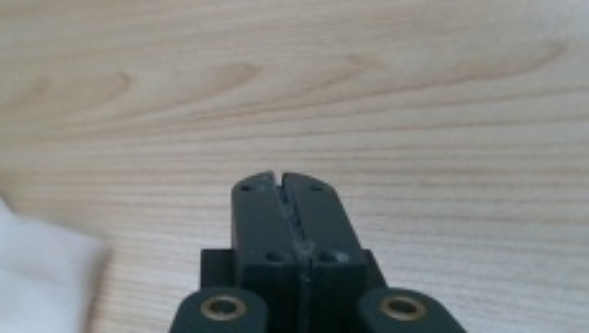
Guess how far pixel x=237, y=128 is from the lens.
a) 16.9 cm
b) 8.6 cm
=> a) 16.9 cm
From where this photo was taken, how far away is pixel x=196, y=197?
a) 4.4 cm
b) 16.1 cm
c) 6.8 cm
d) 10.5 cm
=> b) 16.1 cm
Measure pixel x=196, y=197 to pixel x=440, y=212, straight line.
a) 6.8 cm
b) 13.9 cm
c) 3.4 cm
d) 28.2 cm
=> a) 6.8 cm
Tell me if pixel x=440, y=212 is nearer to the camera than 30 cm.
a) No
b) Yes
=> b) Yes
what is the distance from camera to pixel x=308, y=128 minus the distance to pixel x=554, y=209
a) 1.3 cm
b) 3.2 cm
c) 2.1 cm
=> b) 3.2 cm
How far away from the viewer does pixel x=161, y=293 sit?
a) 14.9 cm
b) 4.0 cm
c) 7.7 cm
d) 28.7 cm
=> a) 14.9 cm
